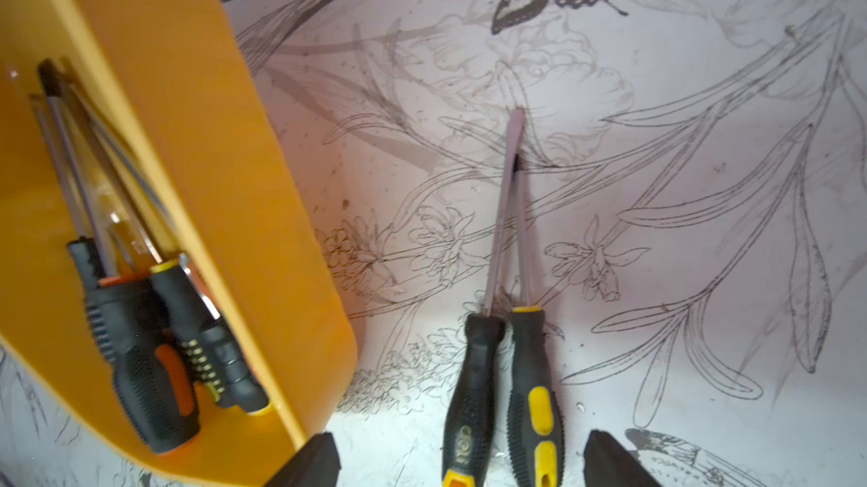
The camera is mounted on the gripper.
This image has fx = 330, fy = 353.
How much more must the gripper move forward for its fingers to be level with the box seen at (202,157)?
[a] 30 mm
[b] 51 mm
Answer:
b
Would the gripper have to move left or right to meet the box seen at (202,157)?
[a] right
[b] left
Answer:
b
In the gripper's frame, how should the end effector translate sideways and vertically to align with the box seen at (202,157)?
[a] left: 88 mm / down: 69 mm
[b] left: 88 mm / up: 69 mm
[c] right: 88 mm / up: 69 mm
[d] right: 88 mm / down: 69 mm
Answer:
b
